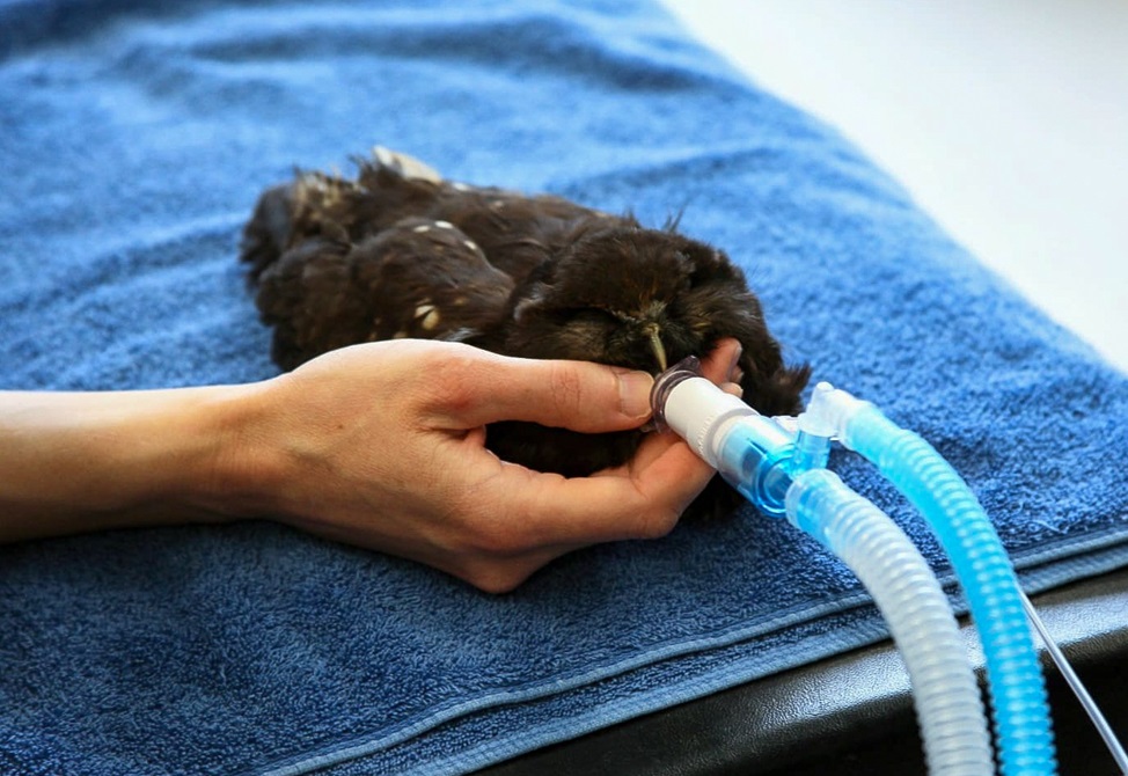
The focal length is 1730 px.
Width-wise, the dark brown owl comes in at 3.0 in.
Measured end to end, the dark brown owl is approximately 7.1 in.
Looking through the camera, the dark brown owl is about 20.7 in away.
